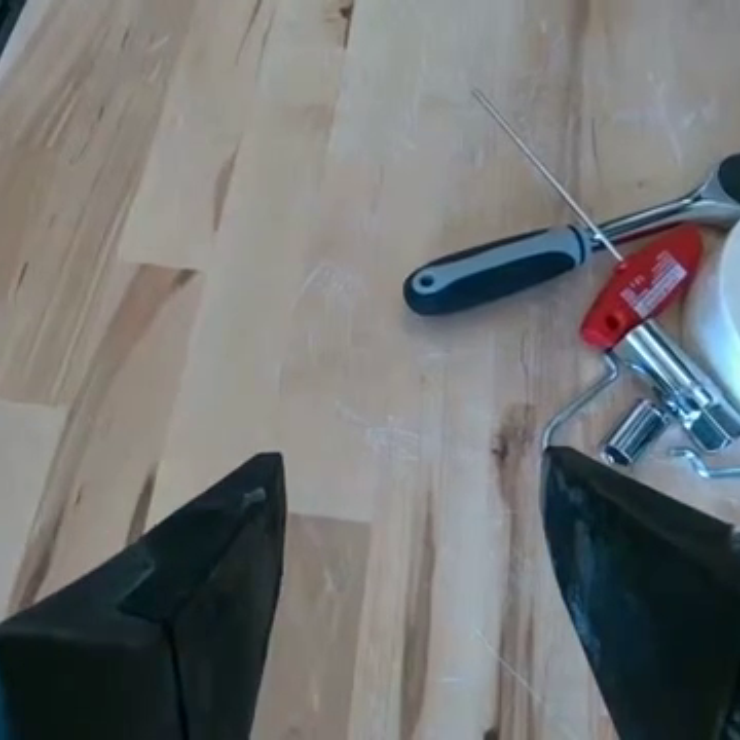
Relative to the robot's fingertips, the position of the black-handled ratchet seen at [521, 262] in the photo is higher.
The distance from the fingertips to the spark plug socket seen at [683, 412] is 0.195 m.
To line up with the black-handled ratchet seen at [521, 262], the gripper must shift right.
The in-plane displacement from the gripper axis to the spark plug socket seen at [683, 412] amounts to 0.120 m right and 0.053 m down.
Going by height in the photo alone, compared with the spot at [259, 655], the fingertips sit higher.
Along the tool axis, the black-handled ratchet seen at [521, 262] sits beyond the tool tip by 0.185 m.
